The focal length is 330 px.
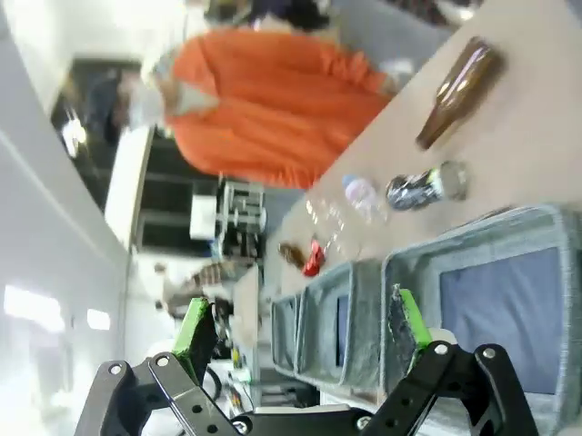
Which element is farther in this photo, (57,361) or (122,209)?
(122,209)

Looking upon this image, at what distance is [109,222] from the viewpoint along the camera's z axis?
13.620 ft

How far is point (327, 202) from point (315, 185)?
12.6 centimetres

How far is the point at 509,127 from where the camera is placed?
0.344 m

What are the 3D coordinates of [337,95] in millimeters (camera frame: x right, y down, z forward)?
(139, -386, 935)

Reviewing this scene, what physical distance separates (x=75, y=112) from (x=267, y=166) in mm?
3884

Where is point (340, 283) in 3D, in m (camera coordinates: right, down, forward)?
(0.109, 0.132, 0.719)

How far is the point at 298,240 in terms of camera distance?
1107 millimetres

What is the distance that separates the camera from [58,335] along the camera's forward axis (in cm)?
304.4

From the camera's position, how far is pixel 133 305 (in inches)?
186.74

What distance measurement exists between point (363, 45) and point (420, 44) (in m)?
0.862

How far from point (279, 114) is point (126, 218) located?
4.115 meters

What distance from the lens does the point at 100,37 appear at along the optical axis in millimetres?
3058

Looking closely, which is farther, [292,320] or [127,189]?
[127,189]

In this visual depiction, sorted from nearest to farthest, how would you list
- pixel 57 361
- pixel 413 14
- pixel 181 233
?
pixel 413 14
pixel 57 361
pixel 181 233

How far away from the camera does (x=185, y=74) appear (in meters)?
0.824

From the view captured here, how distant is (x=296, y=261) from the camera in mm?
1046

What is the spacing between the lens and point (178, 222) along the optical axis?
4965 millimetres

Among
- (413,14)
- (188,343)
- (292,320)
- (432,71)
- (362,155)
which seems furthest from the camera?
(413,14)

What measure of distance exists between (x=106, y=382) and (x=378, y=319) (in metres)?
0.482

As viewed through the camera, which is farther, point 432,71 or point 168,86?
point 168,86

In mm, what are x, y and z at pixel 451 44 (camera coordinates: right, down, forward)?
(265, -299, 445)

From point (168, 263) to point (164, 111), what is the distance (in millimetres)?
4558
